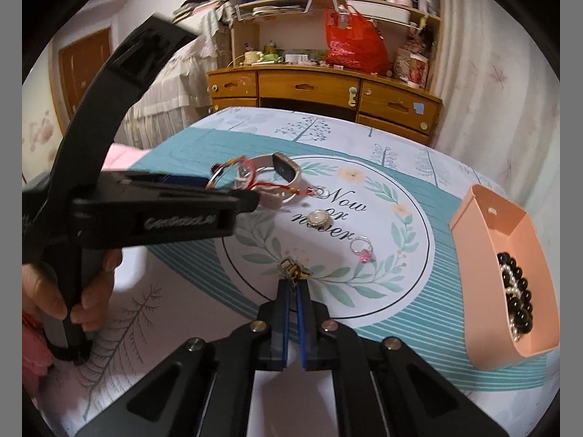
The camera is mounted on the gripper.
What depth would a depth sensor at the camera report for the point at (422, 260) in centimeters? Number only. 14.7
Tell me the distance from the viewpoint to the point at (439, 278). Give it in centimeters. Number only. 13.5
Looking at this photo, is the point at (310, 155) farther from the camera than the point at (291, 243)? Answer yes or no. Yes
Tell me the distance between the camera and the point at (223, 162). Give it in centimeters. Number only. 24.1
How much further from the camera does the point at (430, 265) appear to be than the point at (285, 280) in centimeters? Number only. 2.5
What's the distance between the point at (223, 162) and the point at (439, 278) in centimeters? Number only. 26.6
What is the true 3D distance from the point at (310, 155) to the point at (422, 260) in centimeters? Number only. 18.2
